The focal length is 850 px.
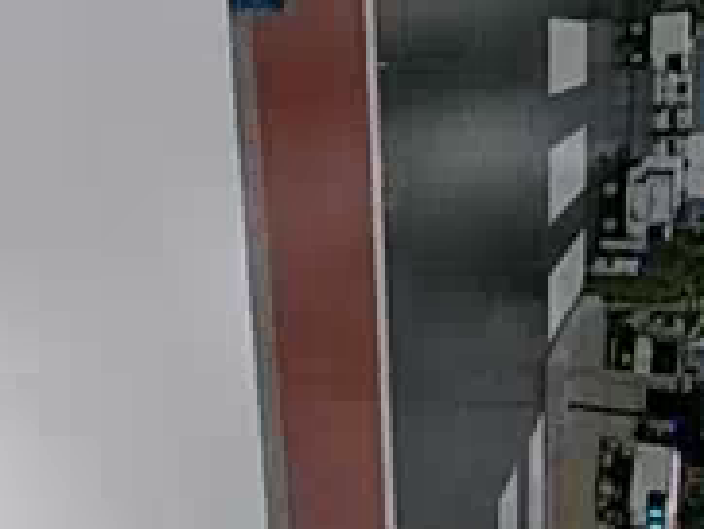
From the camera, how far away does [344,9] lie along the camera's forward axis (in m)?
2.883

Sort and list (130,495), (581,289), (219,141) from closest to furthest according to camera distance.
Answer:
1. (130,495)
2. (219,141)
3. (581,289)

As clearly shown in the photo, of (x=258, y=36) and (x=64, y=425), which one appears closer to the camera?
(x=64, y=425)

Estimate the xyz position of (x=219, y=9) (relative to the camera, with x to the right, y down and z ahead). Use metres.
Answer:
(-0.076, -0.145, 0.474)

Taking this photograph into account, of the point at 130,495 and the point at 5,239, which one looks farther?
the point at 130,495

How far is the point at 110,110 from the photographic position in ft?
1.270

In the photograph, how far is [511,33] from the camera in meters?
5.265

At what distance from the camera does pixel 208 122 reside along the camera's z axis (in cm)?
46.8

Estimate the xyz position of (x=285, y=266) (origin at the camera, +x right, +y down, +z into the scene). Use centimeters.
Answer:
(-20.8, 0.5, 256.7)

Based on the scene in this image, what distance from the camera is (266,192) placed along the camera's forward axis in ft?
7.946

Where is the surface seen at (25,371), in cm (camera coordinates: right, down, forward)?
(-13.9, 4.6, 34.1)

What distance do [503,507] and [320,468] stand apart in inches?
110.98

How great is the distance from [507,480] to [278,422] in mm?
3235

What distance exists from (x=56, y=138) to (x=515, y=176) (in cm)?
526.0

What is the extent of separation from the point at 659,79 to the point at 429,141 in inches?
361.60

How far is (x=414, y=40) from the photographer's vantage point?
3.595 metres

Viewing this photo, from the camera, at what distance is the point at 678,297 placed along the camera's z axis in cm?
857.4

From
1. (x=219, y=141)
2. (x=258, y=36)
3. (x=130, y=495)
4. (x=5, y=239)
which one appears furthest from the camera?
(x=258, y=36)

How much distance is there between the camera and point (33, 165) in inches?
13.37

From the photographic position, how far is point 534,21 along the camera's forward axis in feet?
19.363

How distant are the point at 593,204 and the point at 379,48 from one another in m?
6.074

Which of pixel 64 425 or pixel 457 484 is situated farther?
pixel 457 484

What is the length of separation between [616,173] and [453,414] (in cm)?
653.9
